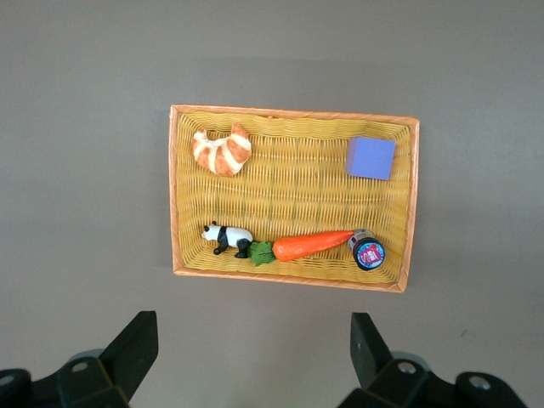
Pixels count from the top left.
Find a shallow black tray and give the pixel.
not in view

